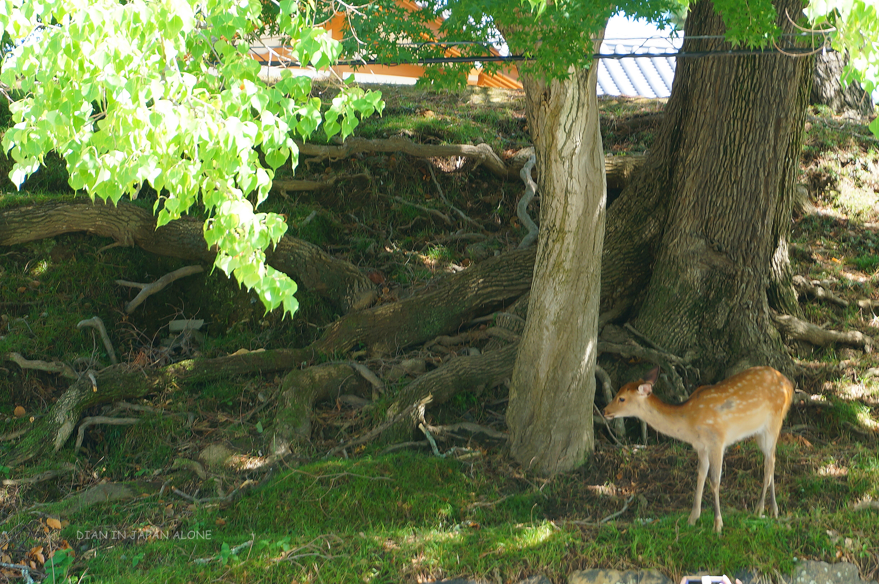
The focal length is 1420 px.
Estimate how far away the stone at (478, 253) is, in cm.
1909.4
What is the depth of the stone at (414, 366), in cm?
1476.6
